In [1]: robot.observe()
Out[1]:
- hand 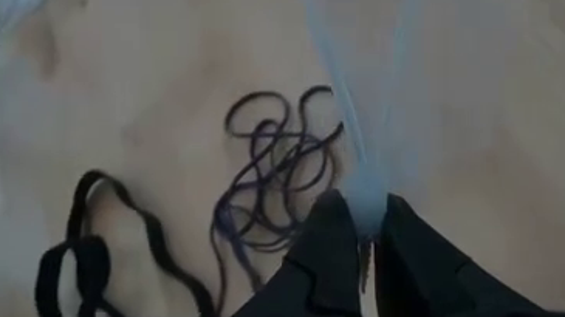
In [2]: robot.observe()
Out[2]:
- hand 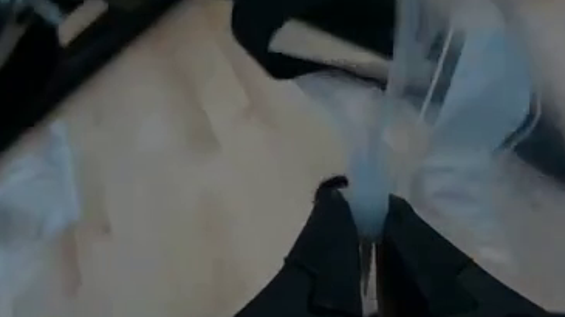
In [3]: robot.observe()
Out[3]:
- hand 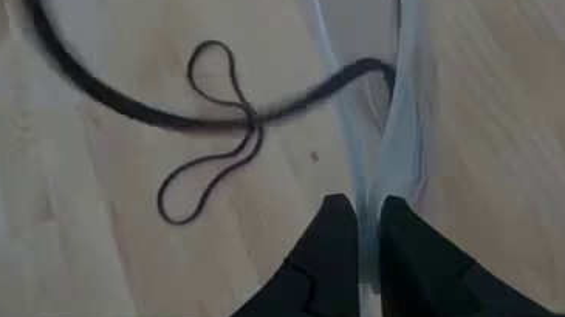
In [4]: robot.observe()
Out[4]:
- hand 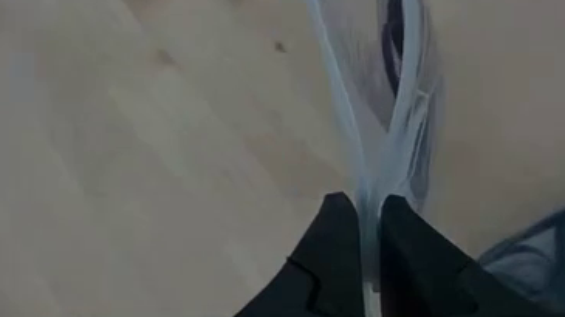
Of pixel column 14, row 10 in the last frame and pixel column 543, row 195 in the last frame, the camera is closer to pixel column 543, row 195 in the last frame.
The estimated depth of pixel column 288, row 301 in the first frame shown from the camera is 6 centimetres.
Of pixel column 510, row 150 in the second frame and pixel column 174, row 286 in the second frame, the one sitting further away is pixel column 174, row 286 in the second frame.
